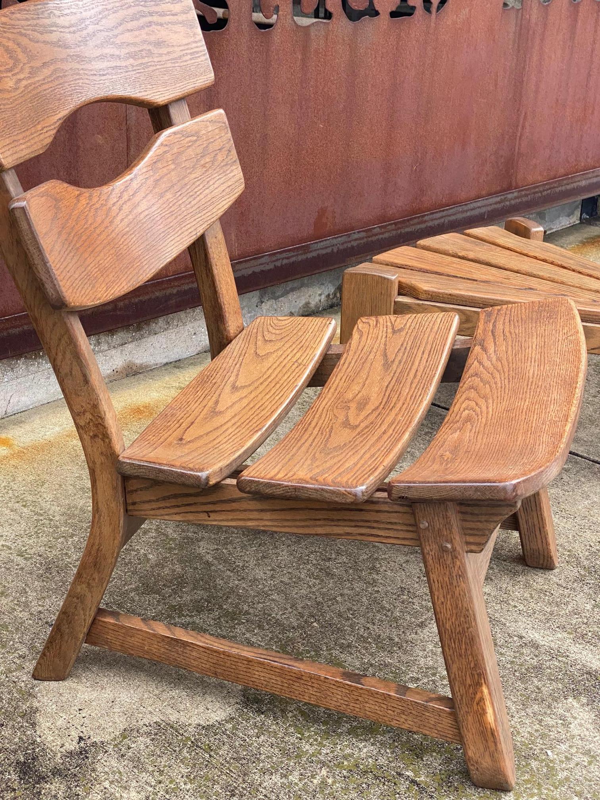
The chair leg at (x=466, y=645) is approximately 0.06m in width.
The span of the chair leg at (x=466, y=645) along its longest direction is 0.33m.
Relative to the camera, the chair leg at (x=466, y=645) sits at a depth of 1.51m.
